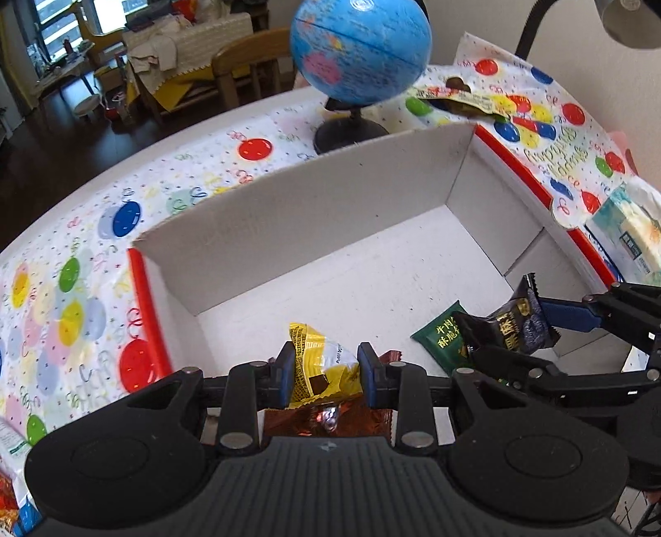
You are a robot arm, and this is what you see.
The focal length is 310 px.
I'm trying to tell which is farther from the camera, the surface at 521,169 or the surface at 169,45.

surface at 169,45

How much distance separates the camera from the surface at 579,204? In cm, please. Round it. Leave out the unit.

32

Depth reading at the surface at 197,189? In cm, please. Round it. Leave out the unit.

32

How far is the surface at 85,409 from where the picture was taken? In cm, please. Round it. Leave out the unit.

20

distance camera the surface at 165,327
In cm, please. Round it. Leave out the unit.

15

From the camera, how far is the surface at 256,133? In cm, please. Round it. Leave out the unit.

37

